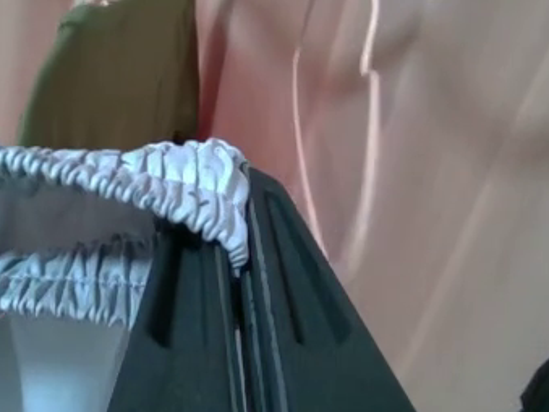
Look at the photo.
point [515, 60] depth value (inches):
16
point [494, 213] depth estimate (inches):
18
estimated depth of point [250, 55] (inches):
19
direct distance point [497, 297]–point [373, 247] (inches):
4
